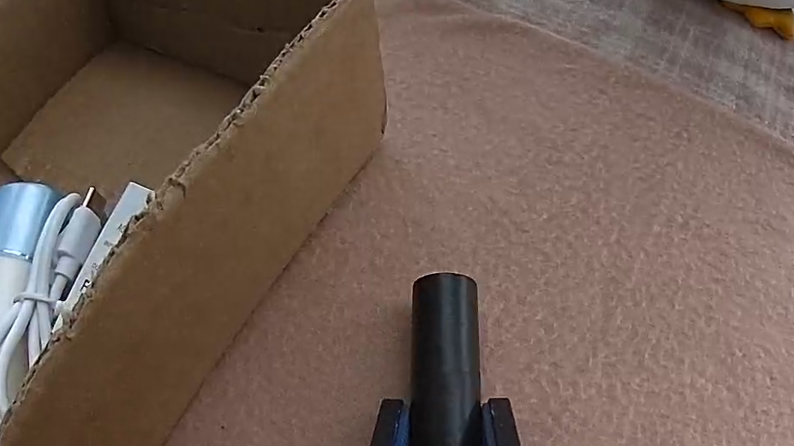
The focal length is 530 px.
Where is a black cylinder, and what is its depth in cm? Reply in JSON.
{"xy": [448, 427], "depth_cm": 11.8}
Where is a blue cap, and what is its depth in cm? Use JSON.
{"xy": [10, 219], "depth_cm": 12.2}
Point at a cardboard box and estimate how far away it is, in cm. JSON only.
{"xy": [200, 64], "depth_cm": 18.0}
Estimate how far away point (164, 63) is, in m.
0.185
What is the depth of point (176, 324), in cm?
10.2
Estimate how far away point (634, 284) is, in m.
0.145
